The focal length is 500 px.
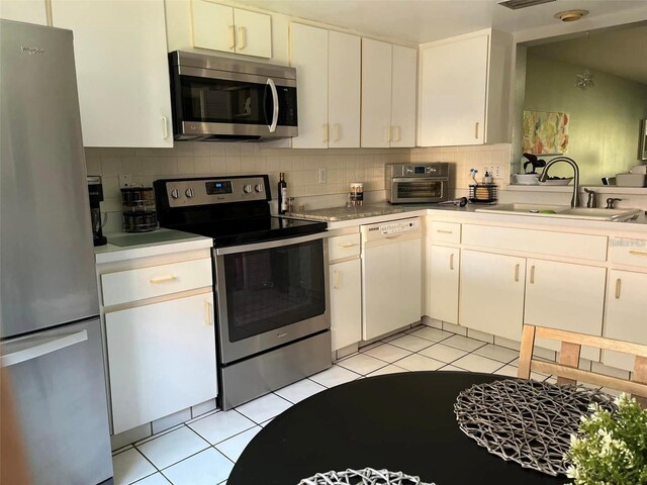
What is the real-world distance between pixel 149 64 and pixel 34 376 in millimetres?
1517

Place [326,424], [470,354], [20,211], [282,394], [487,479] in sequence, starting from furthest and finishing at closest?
[470,354] → [282,394] → [20,211] → [326,424] → [487,479]

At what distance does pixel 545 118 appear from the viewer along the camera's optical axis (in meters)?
4.17

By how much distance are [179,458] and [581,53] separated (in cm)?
434

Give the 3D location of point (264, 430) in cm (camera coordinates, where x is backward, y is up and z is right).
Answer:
(-108, -41, -13)

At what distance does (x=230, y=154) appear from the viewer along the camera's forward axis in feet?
10.3

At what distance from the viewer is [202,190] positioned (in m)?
2.96

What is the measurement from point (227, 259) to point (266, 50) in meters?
1.28

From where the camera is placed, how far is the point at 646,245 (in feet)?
8.74

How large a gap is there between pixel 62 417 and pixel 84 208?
77 centimetres

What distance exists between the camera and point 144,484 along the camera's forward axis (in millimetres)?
2035

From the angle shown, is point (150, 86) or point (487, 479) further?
point (150, 86)

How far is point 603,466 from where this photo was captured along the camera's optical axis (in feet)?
1.94

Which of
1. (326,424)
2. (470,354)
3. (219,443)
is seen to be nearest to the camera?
(326,424)

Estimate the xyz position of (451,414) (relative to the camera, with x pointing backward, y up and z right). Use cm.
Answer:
(-110, -38, 28)

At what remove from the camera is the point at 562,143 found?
4.46m

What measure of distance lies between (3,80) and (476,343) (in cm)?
310

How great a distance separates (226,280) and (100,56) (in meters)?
1.20

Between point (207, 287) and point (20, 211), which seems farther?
point (207, 287)

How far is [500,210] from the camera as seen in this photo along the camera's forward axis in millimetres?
3322

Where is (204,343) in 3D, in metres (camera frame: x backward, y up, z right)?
(-2.47, -0.50, -0.59)

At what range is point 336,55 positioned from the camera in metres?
3.27
